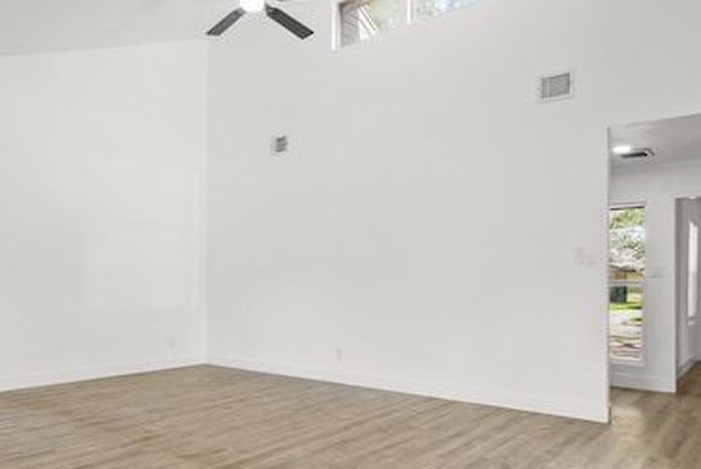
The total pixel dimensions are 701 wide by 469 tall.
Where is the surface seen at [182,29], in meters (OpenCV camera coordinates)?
(-2.07, -2.49, 7.24)

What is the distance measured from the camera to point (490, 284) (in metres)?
5.49

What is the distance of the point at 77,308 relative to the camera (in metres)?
6.47

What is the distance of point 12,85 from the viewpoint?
20.0ft

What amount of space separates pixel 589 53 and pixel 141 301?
5.53 meters

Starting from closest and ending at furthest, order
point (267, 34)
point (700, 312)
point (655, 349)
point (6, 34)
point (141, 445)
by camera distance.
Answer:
point (141, 445)
point (6, 34)
point (655, 349)
point (267, 34)
point (700, 312)

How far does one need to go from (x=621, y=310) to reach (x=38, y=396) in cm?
622

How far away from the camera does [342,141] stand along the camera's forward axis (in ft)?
22.0

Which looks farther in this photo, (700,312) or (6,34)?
(700,312)

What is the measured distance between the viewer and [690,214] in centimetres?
791

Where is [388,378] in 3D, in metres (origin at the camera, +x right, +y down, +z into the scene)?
(0.39, 1.51, 6.05)

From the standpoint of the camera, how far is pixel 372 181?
640cm

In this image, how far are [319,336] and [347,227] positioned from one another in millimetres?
1303

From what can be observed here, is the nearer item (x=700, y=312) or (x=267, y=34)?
(x=267, y=34)

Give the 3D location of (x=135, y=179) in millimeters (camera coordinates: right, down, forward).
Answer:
(-2691, -680, 7208)

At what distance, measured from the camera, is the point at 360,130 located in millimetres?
6535

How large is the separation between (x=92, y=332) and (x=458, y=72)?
4.93 meters

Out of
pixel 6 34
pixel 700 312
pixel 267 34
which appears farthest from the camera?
pixel 700 312

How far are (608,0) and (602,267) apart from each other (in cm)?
217

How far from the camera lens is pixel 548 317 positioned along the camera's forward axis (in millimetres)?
5142

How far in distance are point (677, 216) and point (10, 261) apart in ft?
23.5

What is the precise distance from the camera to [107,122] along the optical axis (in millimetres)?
6968
